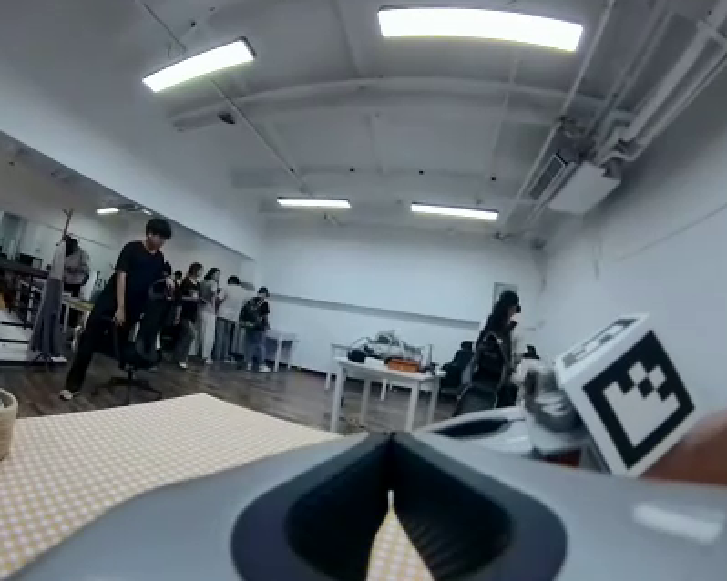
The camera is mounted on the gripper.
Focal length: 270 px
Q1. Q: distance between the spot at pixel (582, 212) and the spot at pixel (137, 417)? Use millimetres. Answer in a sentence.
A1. The distance of the spot at pixel (582, 212) from the spot at pixel (137, 417) is about 4120 mm.

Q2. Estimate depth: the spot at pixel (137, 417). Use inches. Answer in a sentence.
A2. Measured from the camera, the spot at pixel (137, 417) is 21.1 in away.

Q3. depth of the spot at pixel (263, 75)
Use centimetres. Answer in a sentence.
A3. Seen from the camera, the spot at pixel (263, 75) lies at a depth of 253.1 cm.

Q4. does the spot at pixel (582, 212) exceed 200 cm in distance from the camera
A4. yes

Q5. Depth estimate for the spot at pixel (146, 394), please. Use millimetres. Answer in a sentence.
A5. The spot at pixel (146, 394) is at a depth of 2219 mm.

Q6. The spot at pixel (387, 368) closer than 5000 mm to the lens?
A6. yes

